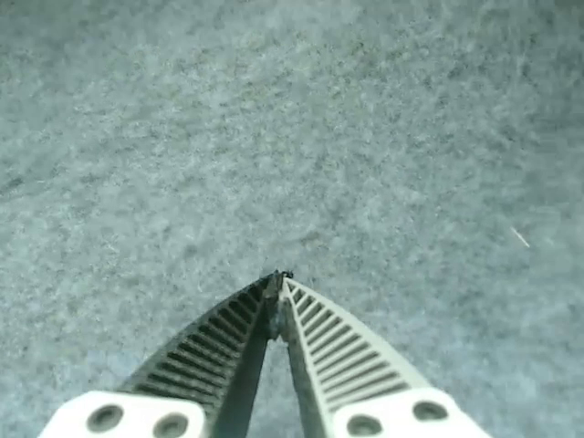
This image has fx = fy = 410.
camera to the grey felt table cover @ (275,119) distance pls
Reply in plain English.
Close to 17.8 centimeters.
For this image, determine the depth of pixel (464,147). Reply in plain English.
15.3 centimeters, roughly.
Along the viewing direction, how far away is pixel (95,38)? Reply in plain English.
It's roughly 22.3 centimeters from the lens.
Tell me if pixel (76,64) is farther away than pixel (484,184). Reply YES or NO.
YES
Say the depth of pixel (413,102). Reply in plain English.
Estimated at 16.4 centimeters.
